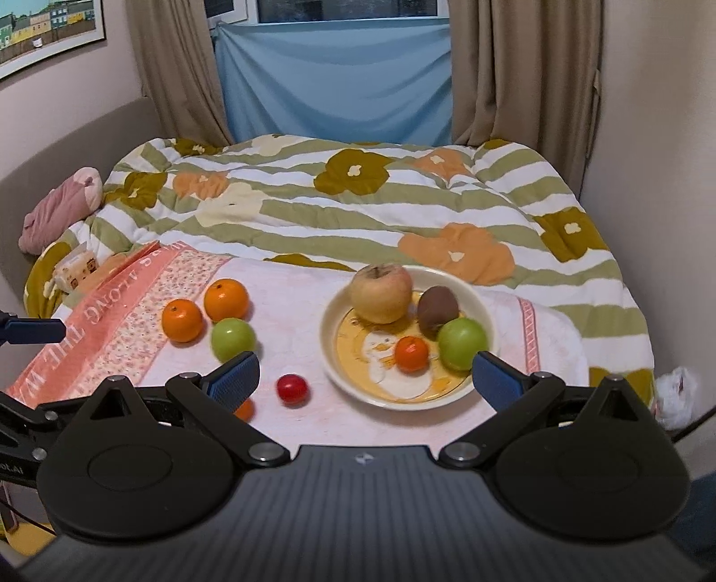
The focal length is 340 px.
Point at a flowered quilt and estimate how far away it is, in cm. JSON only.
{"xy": [491, 215], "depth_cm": 83.0}
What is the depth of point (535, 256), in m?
0.726
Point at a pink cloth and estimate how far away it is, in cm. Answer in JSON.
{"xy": [85, 197], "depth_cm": 83.4}
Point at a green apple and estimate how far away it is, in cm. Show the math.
Location: (461, 338)
Opposite edges: (443, 363), (478, 322)
Apparent size = sqrt((478 - 443)^2 + (363 - 322)^2) = 54 px
True size: about 5.4 cm
Distance from the camera = focal length * true size / apparent size = 340 * 5.4 / 54 = 34.0 cm
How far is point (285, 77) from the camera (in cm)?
136.9
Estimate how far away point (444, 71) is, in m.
1.241
